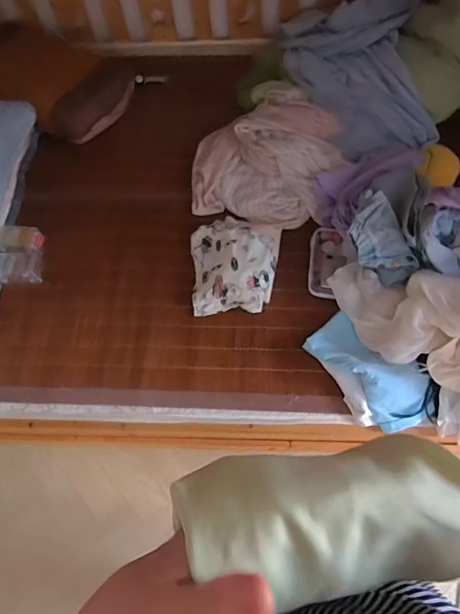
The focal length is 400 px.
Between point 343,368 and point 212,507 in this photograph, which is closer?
point 212,507

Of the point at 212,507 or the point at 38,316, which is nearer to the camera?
the point at 212,507

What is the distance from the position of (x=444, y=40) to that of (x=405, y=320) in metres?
0.92

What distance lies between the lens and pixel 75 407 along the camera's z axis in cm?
108.3

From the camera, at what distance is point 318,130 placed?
135.6cm

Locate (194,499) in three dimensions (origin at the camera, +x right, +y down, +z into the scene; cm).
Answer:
(-1.9, 10.7, 22.2)

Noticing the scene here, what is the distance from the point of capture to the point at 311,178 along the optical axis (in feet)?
4.16

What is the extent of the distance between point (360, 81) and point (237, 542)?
1.52m

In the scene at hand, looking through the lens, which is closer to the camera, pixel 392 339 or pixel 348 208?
pixel 392 339

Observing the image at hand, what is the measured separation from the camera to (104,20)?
1601mm

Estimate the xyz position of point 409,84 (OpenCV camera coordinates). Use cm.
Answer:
(56.2, -69.6, 125.6)

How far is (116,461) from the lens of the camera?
55.67 inches

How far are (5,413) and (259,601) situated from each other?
43.67 inches

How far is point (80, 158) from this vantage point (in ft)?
4.79

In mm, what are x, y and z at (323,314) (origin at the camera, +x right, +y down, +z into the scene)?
(259, 19, 1112)

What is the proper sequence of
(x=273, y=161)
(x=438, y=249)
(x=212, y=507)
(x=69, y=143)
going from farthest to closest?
(x=69, y=143) → (x=273, y=161) → (x=438, y=249) → (x=212, y=507)

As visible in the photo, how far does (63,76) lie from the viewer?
1.73m

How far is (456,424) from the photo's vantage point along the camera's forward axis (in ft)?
3.24

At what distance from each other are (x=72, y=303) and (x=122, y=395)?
34.2 cm

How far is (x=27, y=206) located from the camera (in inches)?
54.57

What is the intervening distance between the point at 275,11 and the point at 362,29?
15.24 inches

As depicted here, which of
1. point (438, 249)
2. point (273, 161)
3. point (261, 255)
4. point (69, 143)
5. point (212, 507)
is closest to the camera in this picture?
point (212, 507)

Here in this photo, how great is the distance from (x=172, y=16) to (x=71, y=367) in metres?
1.43
